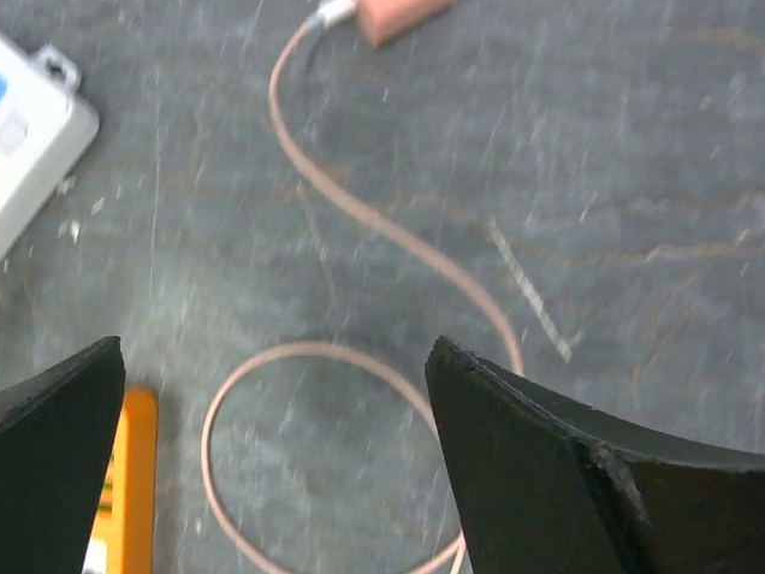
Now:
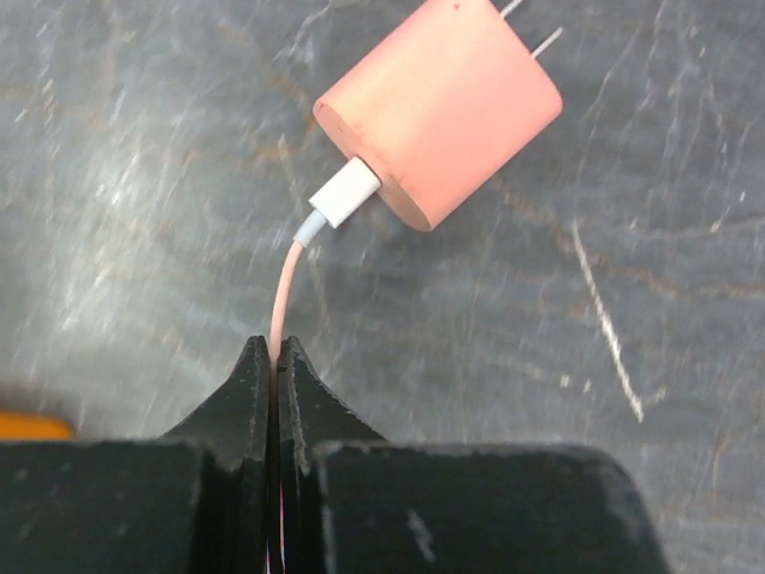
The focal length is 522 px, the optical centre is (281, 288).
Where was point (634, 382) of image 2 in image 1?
[558, 328]
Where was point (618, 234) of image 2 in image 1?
[521, 226]
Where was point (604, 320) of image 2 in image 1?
[525, 286]
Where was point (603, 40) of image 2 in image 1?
[485, 114]
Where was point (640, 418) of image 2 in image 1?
[568, 356]
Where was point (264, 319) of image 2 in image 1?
[291, 301]
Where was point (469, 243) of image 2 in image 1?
[424, 239]
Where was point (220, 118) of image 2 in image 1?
[261, 174]
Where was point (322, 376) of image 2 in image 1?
[334, 340]
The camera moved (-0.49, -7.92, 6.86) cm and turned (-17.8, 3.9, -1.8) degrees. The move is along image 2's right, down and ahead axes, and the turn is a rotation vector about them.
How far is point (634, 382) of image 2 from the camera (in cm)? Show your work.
Match in image 1: (558, 328)
Lens distortion: small
Without the rotation = (558, 328) rotated by (17.8, -3.9, 1.8) degrees = (520, 173)
Shift in y = 173 - 382 = -209 px
Pixels from centre = 173 - 288 = -115 px
Depth = (focal length × move down - pixels from centre × move ahead) / shift = (522 × (-7.92) - (-115) × 6.86) / (-209) = (-4134.24 - (-788.9)) / (-209) = -3345.34 / (-209) = 16.0 cm
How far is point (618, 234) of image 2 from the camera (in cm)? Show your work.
Match in image 1: (521, 226)
Lens distortion: small
Without the rotation = (521, 226) rotated by (17.8, -3.9, 1.8) degrees = (502, 62)
Shift in y = 62 - 234 = -172 px
Pixels from centre = 62 - 288 = -226 px
Depth = (focal length × move down - pixels from centre × move ahead) / shift = (522 × (-7.92) - (-226) × 6.86) / (-172) = (-4134.24 - (-1550.36)) / (-172) = -2583.88 / (-172) = 15.0 cm
